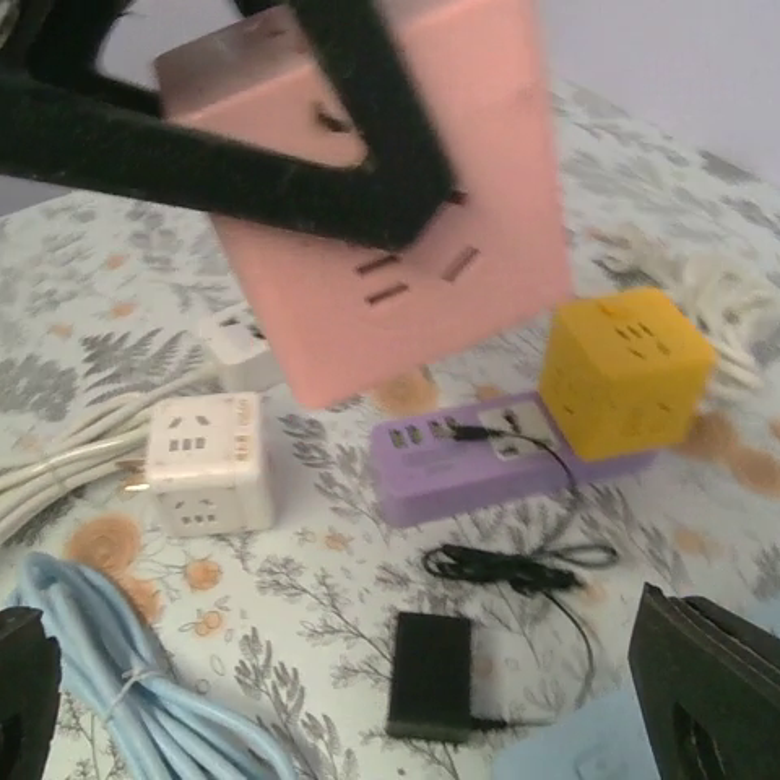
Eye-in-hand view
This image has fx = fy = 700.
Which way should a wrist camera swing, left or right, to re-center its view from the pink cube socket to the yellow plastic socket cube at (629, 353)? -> right
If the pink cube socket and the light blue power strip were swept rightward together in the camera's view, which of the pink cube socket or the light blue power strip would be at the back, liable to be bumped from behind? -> the pink cube socket
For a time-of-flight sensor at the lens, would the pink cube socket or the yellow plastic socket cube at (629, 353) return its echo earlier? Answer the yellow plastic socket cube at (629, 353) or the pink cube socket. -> the pink cube socket
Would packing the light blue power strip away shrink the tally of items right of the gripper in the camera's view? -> yes
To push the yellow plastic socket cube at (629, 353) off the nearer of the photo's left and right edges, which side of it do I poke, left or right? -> left
